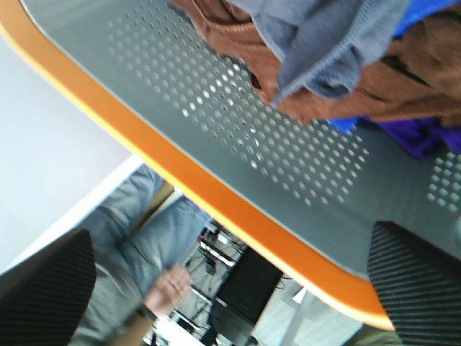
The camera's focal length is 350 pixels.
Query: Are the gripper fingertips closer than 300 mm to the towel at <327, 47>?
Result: Yes.
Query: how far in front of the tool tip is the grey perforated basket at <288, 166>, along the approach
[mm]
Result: 181 mm.
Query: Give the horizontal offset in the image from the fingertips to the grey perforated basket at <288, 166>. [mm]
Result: 54 mm right.
